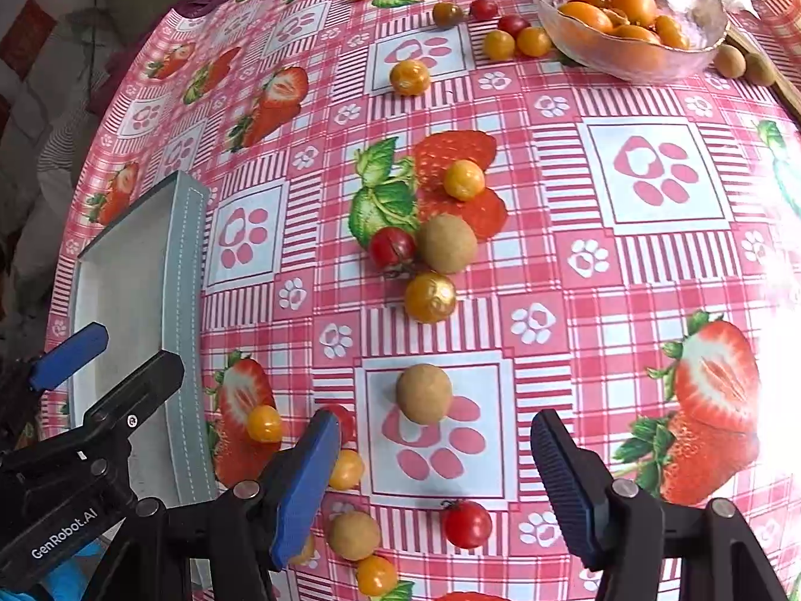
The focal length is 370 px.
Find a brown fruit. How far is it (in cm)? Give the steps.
Location: (444, 241)
Opposite edges: (427, 221), (466, 266)
Apparent size = √((466 - 427)² + (266 - 221)²) = 60 px
Real size ≈ 2.6 cm
Depth = focal length × real size / apparent size = 370 × 2.6 / 60 = 16.0 cm
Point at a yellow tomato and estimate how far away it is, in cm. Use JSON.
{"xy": [263, 423], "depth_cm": 17.1}
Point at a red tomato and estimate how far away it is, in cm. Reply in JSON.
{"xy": [467, 525], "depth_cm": 13.5}
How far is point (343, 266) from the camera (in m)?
0.188
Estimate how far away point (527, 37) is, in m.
0.165
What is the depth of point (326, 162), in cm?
20.5
